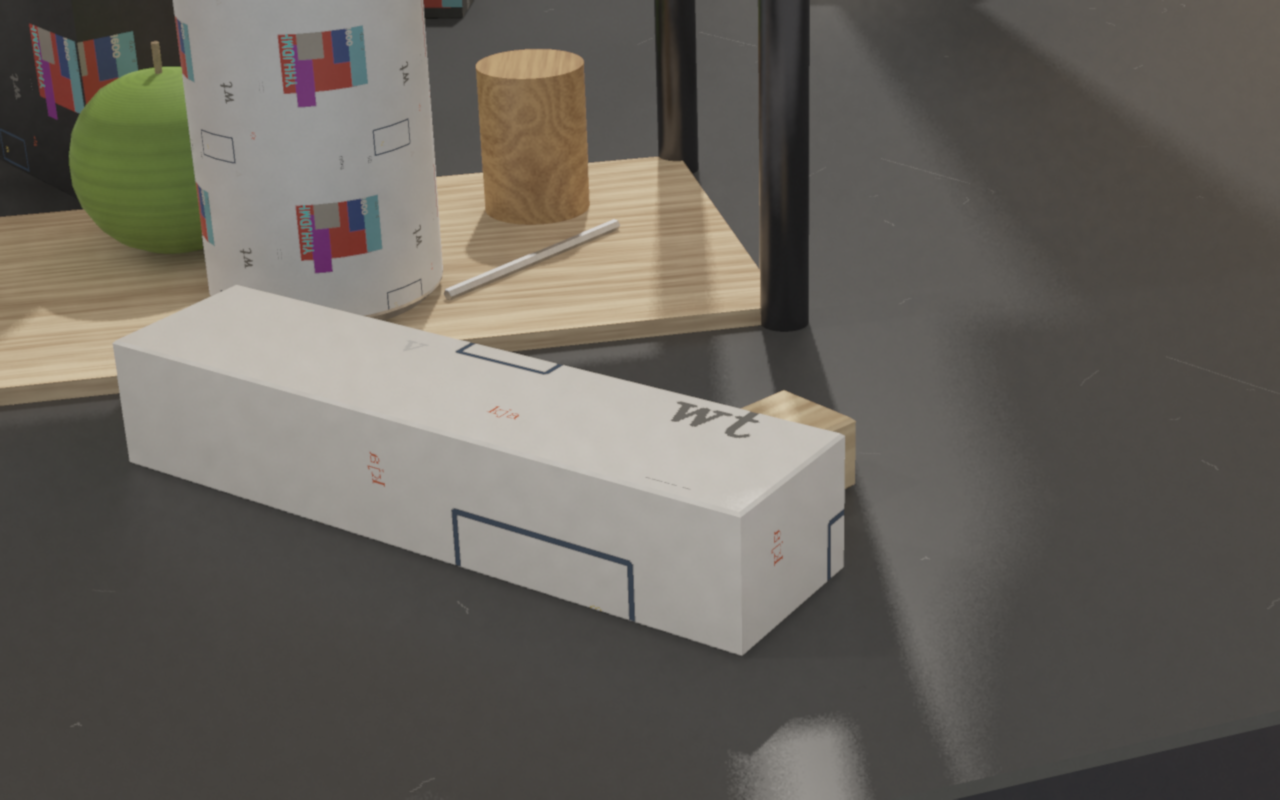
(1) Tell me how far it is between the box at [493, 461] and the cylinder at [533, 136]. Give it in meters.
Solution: ~0.238 m
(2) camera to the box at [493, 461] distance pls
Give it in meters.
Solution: ~0.496 m
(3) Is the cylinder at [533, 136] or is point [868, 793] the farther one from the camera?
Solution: the cylinder at [533, 136]
